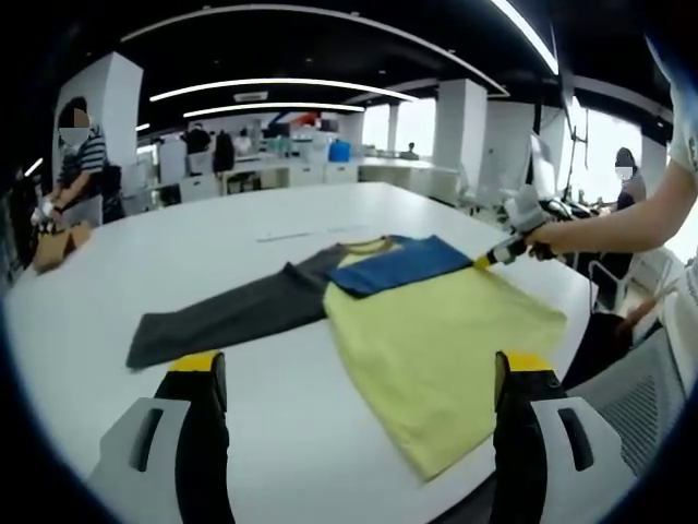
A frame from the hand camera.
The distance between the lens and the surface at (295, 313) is 0.3 m.
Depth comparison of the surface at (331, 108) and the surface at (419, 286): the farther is the surface at (331, 108).
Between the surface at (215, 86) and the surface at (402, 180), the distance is 4.5 m.
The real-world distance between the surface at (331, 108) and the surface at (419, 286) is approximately 6.6 m.
